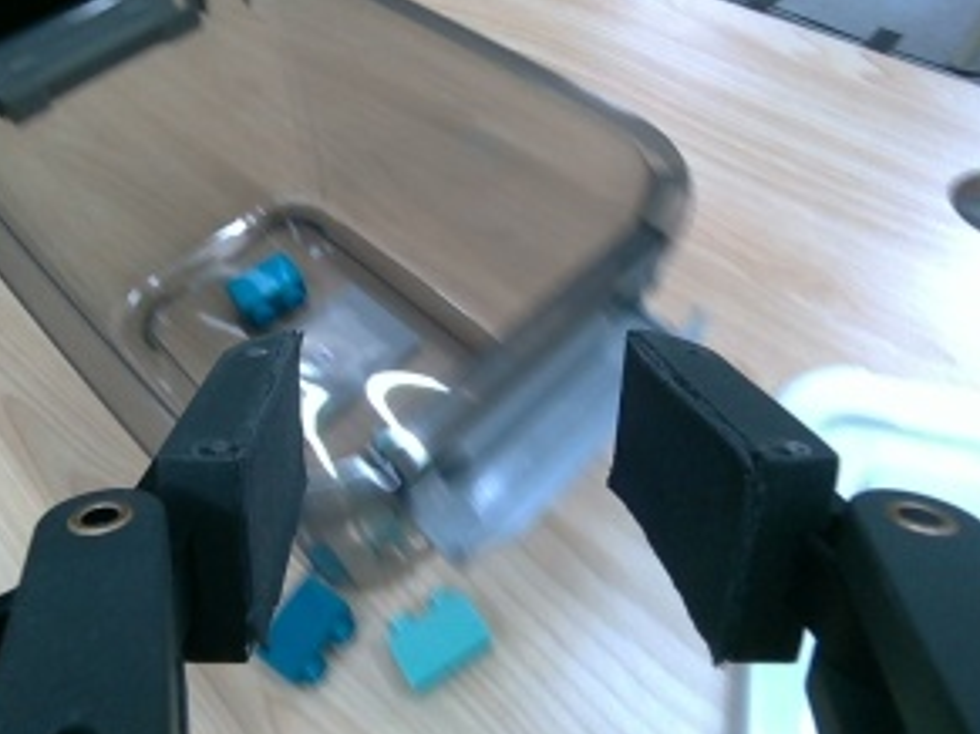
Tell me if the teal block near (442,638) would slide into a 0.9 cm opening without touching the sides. no
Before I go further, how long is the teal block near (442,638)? 3.0 cm
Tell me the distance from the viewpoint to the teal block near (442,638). 24.2 cm
